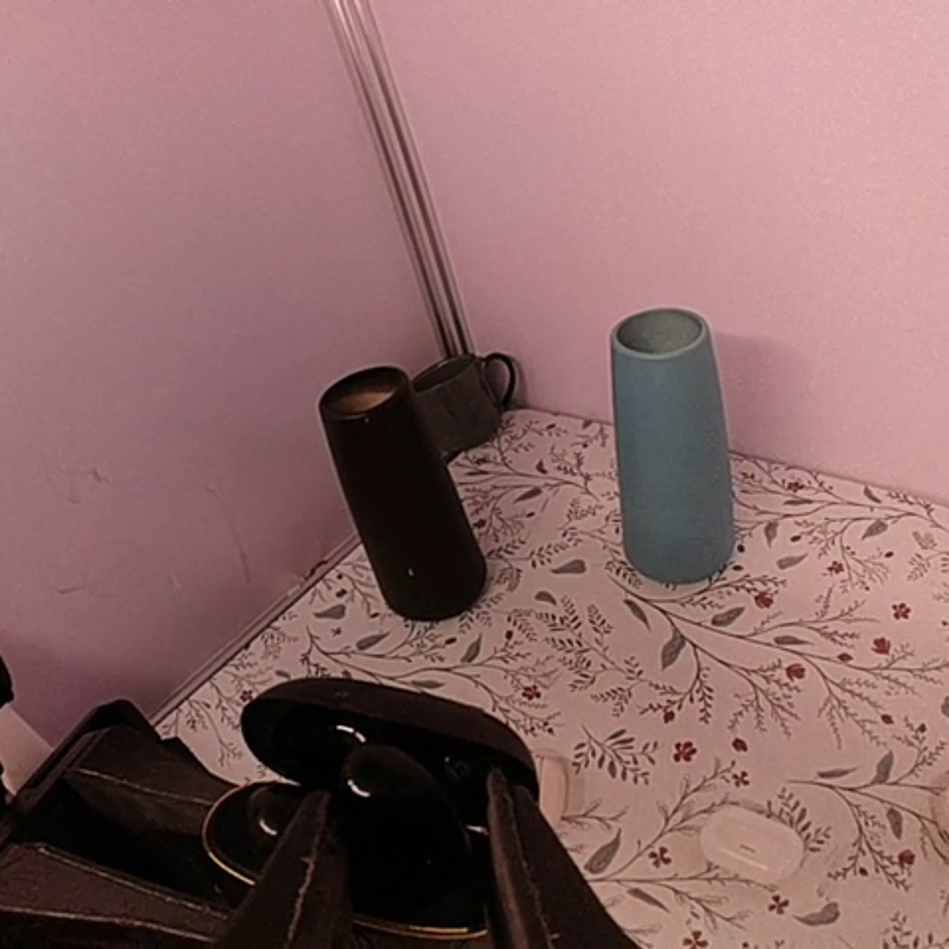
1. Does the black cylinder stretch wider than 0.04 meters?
Yes.
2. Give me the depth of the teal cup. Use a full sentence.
The camera sees the teal cup at a depth of 0.430 meters.
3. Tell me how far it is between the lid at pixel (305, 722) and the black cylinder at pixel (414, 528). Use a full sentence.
The vector from the lid at pixel (305, 722) to the black cylinder at pixel (414, 528) has a length of 0.421 meters.
